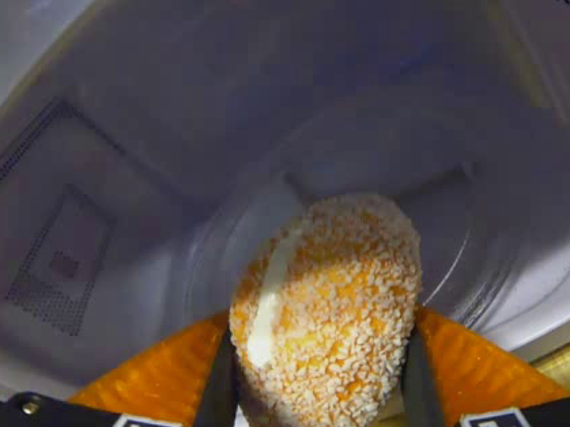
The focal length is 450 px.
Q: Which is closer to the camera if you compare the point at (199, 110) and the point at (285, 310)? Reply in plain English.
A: The nearer one is the point at (285, 310).
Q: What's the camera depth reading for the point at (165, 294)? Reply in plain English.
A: 11.8 in from the camera.
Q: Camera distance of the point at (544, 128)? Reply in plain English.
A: It's 7.6 in away.
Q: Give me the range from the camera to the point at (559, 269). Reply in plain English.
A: Approximately 6.0 in.
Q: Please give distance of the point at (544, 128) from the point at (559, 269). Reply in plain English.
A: 3.6 in
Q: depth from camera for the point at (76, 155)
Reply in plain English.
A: 12.5 in from the camera.
